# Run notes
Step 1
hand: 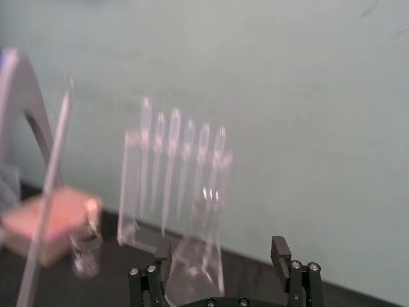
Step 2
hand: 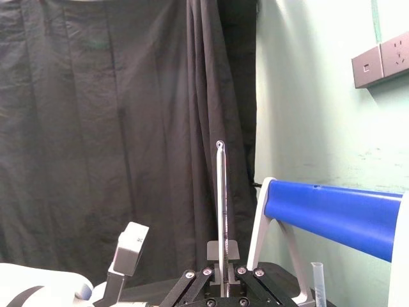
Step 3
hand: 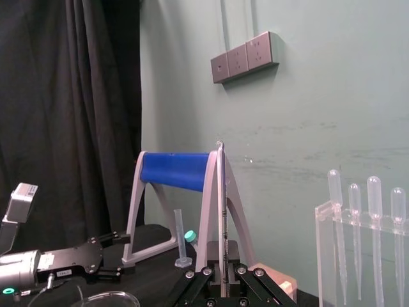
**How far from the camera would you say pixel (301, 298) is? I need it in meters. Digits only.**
0.441

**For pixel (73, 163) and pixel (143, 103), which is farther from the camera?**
pixel (143, 103)

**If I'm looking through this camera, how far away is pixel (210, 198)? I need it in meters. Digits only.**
0.412

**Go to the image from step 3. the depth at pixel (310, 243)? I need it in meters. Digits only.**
0.724

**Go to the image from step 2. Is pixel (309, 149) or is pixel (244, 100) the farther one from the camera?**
pixel (244, 100)

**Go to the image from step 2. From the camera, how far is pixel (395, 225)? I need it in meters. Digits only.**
0.249

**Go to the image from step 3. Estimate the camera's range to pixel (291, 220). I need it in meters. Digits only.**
0.767

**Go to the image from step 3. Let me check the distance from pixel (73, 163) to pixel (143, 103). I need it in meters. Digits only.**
0.524

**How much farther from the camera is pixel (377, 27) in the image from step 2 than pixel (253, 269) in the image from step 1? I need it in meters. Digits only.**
0.240

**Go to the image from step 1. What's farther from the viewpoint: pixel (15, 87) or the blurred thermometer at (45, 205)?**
pixel (15, 87)

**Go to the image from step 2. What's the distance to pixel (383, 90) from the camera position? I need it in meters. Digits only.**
0.656

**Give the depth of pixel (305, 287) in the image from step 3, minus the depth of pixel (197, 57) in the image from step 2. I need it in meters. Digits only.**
-0.225

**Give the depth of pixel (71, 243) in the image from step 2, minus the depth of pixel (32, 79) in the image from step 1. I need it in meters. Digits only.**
0.781

